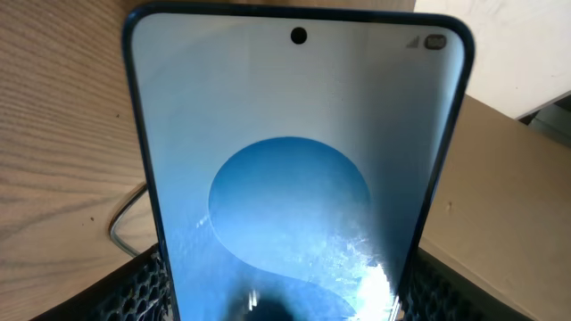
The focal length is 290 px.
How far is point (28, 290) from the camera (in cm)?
23.8
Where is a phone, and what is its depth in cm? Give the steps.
Position in the image: (296, 99)
Edge pixels: (143, 160), (440, 169)
Span in pixels = √((440 − 143)² + (169 − 160)²) = 297 px
Physical span ≈ 7.7 cm
Depth = focal length × physical span ÷ span in pixels = 290 × 7.7 ÷ 297 = 7.5 cm
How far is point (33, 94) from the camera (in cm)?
15.2
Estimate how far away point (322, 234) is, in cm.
8.3
